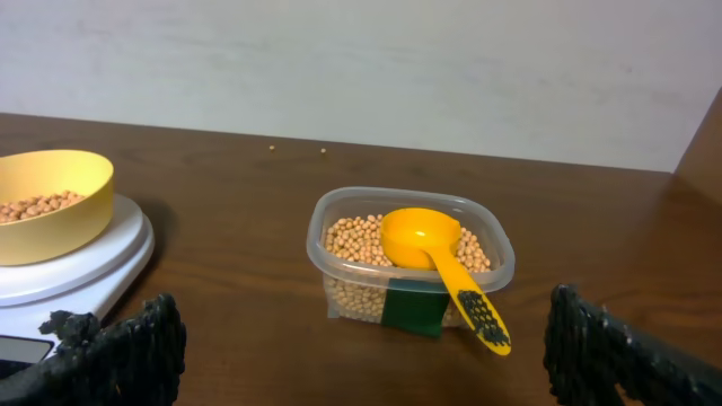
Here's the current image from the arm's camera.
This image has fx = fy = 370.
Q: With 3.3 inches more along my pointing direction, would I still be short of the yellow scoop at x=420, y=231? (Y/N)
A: Y
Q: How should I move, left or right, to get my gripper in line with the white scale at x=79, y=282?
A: left
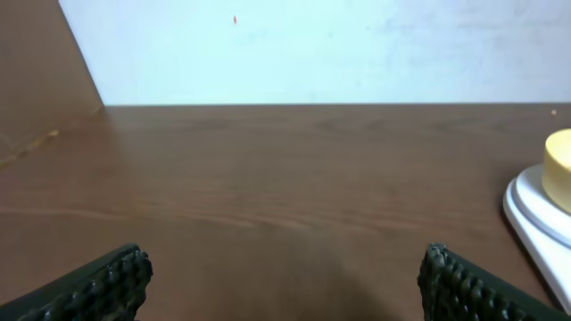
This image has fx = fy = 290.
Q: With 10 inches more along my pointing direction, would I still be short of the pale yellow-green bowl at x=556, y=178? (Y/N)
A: N
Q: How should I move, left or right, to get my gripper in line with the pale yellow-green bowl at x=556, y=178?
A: right
